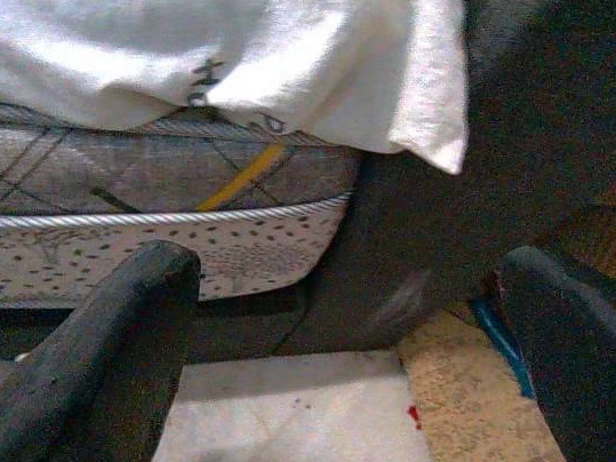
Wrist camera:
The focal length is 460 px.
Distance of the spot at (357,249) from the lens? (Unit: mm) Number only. 426
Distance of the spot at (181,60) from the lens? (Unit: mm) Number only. 245
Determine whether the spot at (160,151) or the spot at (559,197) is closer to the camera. spot at (160,151)
